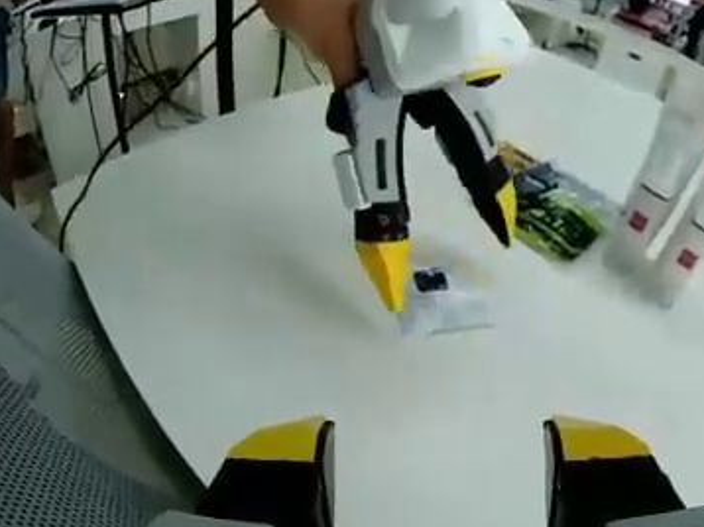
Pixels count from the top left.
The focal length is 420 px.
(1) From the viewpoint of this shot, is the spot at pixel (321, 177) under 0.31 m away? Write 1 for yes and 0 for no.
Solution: 0
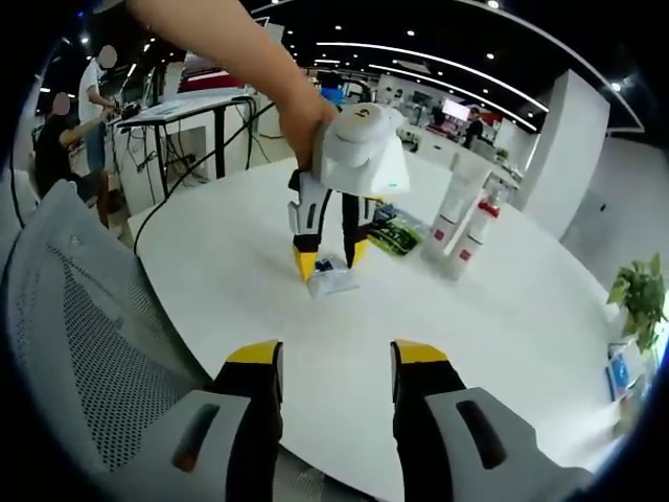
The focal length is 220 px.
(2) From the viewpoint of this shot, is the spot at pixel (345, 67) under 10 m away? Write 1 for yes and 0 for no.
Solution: 1
